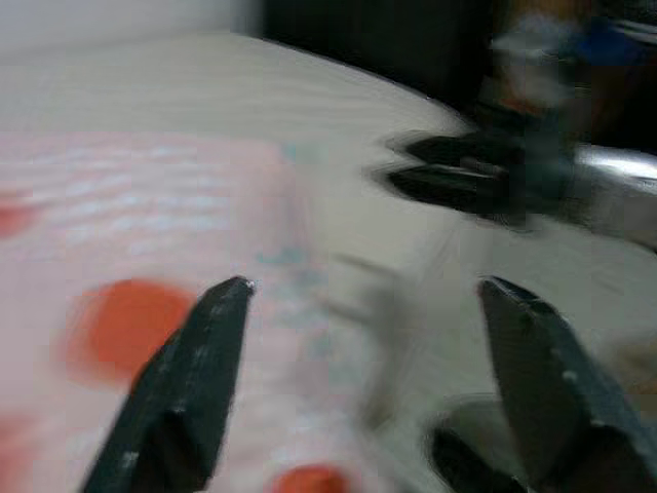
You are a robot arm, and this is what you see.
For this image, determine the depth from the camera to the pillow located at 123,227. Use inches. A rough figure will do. approx. 9 in
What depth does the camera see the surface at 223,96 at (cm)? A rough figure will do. approx. 83 cm
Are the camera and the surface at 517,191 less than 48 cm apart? yes
